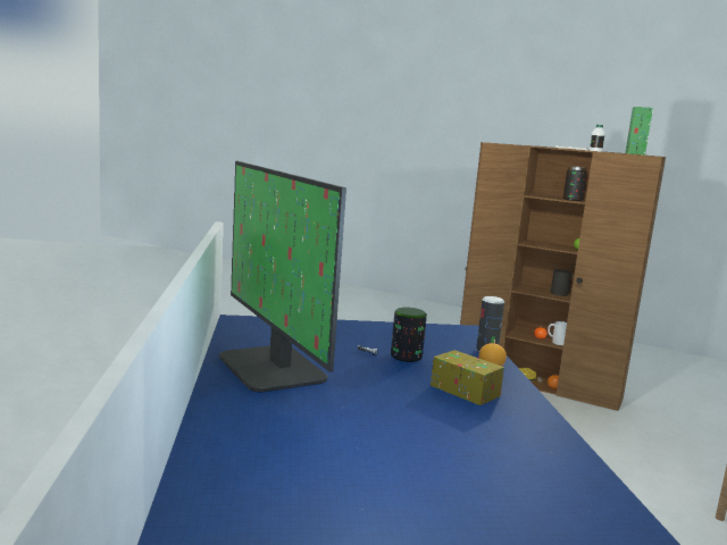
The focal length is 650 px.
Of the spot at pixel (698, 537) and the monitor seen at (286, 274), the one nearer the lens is the monitor seen at (286, 274).
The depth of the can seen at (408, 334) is 1.46 m.
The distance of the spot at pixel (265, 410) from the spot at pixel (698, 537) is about 1.64 m.
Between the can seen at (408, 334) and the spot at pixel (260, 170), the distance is 0.48 m.
